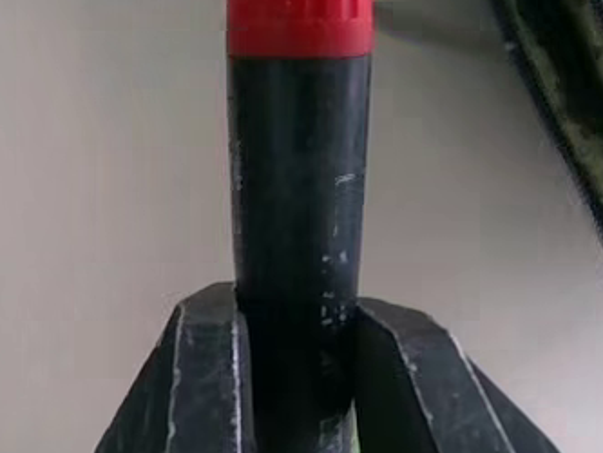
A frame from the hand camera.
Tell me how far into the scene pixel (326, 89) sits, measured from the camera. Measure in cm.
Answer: 8.0 cm.
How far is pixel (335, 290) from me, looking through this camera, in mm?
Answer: 87 mm.
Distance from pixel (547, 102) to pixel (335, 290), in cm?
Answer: 18.5 cm.
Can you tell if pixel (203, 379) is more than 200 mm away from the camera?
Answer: No.
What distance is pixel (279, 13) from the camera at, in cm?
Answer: 7.7 cm.
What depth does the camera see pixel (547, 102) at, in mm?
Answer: 247 mm.
